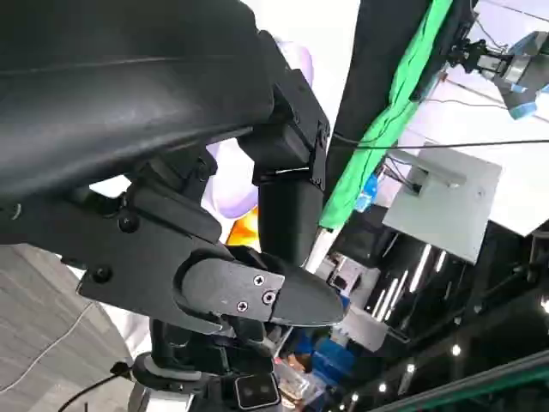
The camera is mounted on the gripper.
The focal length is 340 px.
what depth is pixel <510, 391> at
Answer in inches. ~103.1in
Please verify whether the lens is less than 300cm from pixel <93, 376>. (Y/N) Y
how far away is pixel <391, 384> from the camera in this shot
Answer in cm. ~448.3cm
